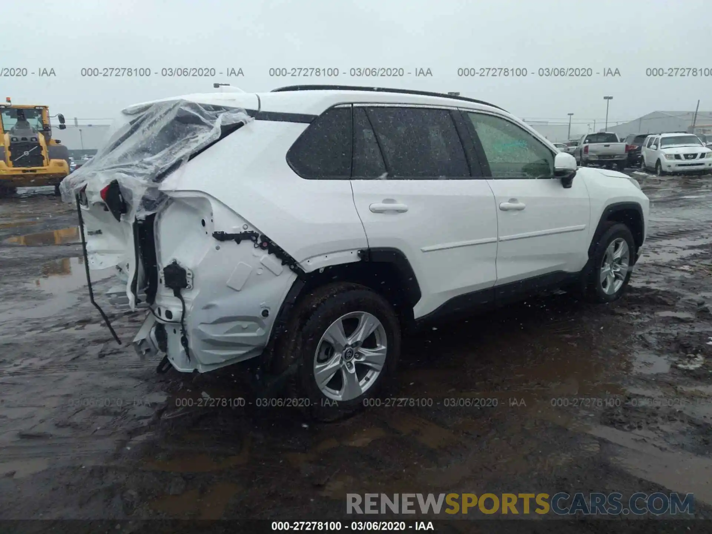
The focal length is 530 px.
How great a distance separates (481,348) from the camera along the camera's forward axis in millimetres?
4297

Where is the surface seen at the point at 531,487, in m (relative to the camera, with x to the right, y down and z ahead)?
(0.87, 1.09, 2.61)

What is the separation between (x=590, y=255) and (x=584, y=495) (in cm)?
268

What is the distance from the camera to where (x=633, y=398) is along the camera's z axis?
3412 mm

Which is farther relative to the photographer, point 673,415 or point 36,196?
point 36,196

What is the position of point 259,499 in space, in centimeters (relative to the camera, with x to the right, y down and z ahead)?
(-47, 112, 255)

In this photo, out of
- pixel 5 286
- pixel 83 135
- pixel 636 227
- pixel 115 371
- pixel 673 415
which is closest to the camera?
pixel 673 415

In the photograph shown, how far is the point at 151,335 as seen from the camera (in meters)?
2.97

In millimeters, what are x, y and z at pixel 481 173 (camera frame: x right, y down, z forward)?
(906, -674, 3805)

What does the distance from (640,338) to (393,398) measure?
2.25 m

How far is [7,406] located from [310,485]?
87.5 inches

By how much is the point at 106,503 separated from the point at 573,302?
14.5 feet

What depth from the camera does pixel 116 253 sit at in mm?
3162

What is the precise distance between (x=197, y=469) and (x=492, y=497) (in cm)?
152

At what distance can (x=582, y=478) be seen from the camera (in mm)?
2664

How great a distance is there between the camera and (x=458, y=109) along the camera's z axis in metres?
3.87

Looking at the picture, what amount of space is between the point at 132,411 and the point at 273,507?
1400mm

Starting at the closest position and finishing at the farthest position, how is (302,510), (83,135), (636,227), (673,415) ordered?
(302,510) < (673,415) < (636,227) < (83,135)

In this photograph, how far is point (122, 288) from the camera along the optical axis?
11.1 feet

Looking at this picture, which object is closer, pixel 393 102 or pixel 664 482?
pixel 664 482

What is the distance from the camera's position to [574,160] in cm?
435

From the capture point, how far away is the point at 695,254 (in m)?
7.29

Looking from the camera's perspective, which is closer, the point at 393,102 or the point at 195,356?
the point at 195,356
